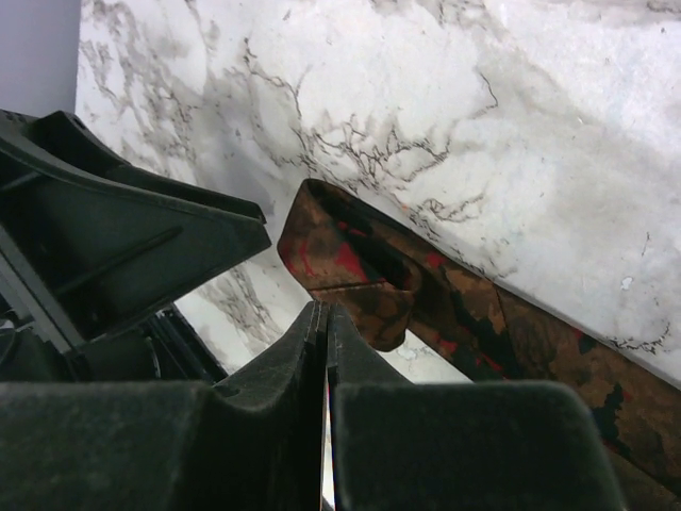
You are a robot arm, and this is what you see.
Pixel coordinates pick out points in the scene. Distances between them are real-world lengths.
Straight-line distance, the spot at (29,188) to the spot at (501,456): 17.2 centimeters.
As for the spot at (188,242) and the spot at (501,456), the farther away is the spot at (188,242).
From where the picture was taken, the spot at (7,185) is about 14.0 centimeters away.
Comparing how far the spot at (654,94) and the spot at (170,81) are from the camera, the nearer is the spot at (654,94).
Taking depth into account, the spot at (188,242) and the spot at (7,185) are 6.1 centimeters apart.
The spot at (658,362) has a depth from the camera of 13.9 centimeters.
